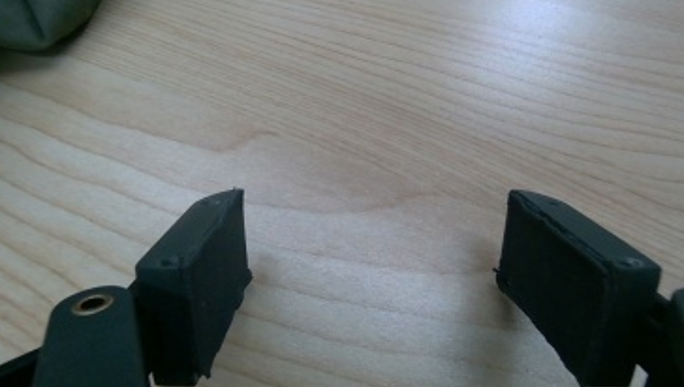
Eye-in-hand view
Input: Estimate the camera's range to pixel (239, 17). Roughly is fine.
Output: Roughly 6 inches from the viewpoint.
Input: Along the viewing direction, how far away is the cloth at (19, 4)? Roughly is fine.
Output: Looks like 6 inches.
Input: Range to pixel (36, 207)? Roughly is fine.
Output: Close to 5 inches.
Input: Out of pixel (604, 363) and pixel (267, 286), which is closer in?
Output: Going with pixel (604, 363).
Input: How far back from the lens is pixel (435, 104)? Roughly is fine.
Output: It's about 5 inches away.
Input: What's the depth to pixel (489, 230)? Roughly is fine.
Output: It's roughly 5 inches from the lens.
Input: What's the straight distance from pixel (279, 335) over to the cloth at (19, 4)? Roughly is fine.
Output: Just about 6 inches.
